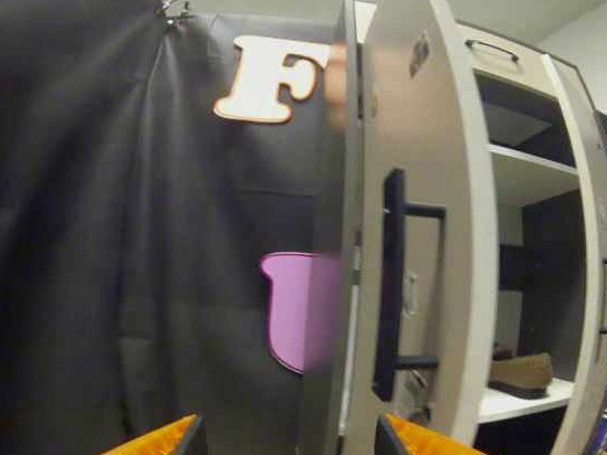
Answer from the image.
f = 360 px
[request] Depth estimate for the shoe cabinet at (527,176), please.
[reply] 0.548 m
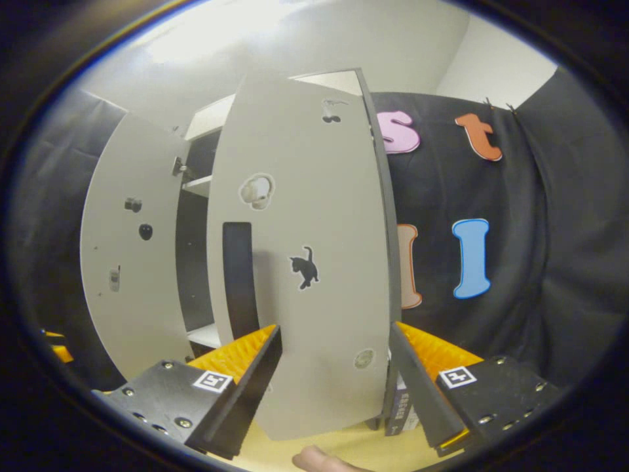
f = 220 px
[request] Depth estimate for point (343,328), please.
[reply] 0.281 m
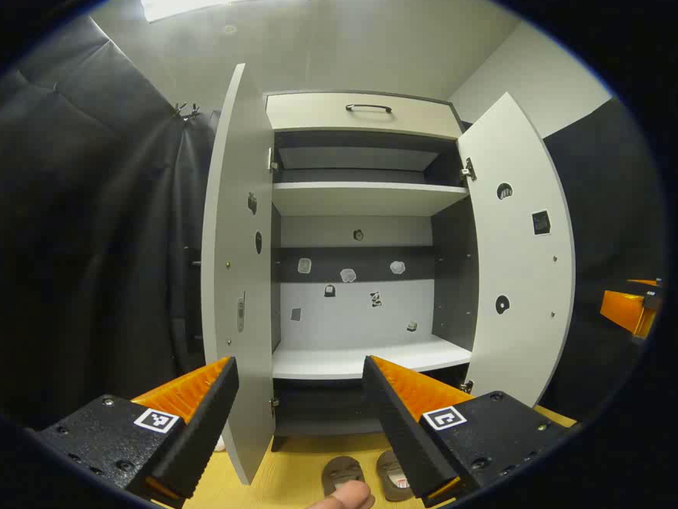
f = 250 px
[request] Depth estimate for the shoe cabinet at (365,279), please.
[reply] 0.724 m
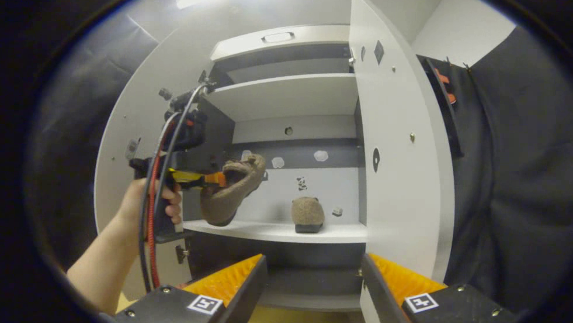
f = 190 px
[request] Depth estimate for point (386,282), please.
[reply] 0.080 m
